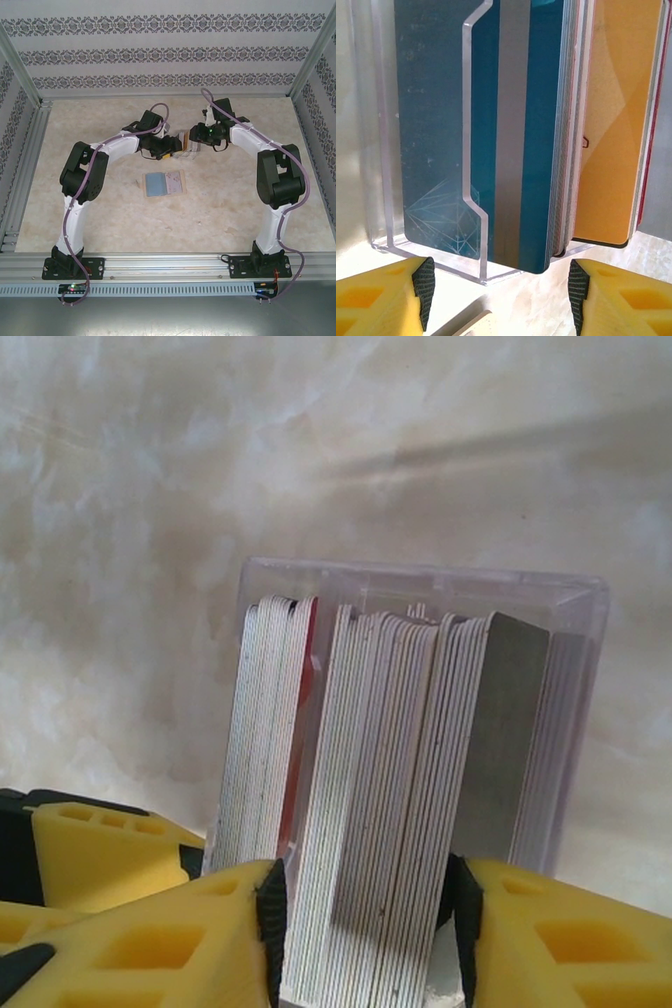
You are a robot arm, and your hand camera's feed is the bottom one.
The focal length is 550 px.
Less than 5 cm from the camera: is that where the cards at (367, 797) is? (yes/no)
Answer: no
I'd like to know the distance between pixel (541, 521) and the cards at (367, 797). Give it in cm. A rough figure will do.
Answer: roughly 10 cm
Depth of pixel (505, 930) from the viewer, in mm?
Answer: roughly 66 mm
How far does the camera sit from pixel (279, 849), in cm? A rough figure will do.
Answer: roughly 13 cm
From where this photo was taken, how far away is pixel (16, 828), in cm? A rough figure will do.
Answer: roughly 17 cm
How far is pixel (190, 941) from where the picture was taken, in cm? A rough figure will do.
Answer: roughly 7 cm
